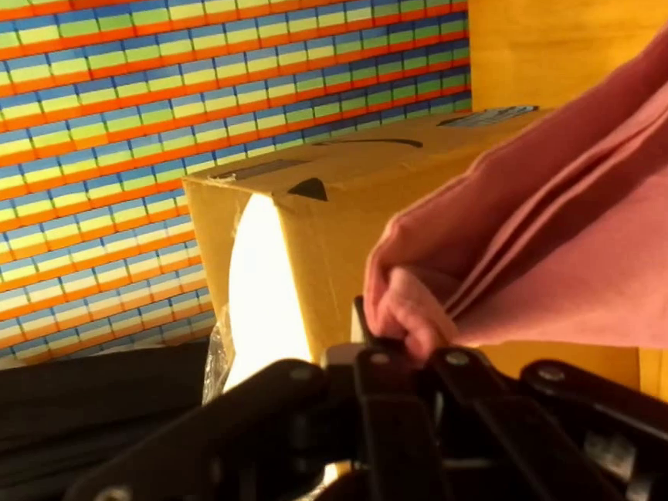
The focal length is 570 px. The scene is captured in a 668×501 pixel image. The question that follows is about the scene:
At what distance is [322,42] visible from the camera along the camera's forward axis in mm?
810

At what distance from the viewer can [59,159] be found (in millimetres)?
695

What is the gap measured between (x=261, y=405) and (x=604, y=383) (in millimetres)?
71

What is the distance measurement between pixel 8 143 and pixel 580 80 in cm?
63.0

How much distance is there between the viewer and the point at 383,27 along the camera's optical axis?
84.5cm

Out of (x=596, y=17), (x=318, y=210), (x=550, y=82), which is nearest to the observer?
(x=318, y=210)

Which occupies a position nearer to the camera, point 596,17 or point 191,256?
point 596,17

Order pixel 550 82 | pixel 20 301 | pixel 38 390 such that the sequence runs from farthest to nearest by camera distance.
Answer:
pixel 20 301 > pixel 38 390 > pixel 550 82

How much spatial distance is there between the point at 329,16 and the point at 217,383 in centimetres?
52.7

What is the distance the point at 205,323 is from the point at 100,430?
0.226 meters

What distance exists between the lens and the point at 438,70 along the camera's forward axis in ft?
2.979

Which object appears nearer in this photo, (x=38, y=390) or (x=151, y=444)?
(x=151, y=444)

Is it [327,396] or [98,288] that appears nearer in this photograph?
[327,396]

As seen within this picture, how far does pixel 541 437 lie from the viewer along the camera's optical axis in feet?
0.316

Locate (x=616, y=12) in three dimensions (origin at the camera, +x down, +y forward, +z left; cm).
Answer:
(-18.8, 47.3, -22.2)

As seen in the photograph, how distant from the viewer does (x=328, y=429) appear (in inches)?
4.81

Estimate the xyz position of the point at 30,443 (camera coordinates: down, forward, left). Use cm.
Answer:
(23.7, 66.1, 37.2)

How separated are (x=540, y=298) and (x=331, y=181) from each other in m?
0.217

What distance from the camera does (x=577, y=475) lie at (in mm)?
87

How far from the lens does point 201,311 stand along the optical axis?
85.0 centimetres

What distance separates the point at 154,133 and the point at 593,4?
1.697 feet

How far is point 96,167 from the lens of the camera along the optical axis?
2.356 feet

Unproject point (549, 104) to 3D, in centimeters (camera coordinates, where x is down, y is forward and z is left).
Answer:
(-13.8, 56.0, -20.3)
